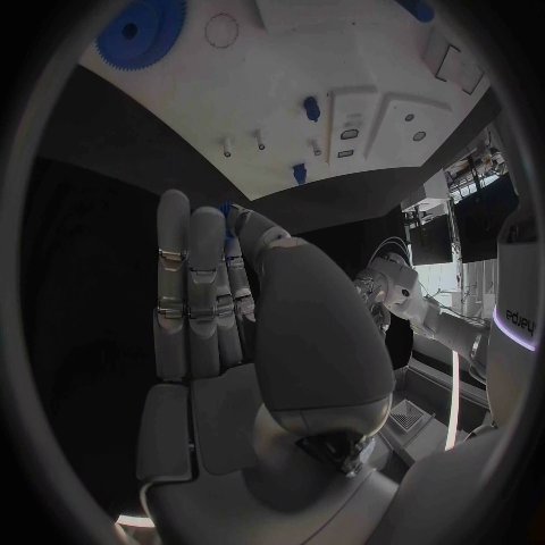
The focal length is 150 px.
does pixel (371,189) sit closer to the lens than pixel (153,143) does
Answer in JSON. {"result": false}
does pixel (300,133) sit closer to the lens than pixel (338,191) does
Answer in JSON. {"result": true}
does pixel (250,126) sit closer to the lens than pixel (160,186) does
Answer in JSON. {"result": true}
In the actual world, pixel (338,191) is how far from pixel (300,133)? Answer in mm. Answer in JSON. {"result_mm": 206}
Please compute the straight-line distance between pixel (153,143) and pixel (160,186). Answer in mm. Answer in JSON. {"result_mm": 85}
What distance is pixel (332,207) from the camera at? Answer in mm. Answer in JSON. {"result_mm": 411}
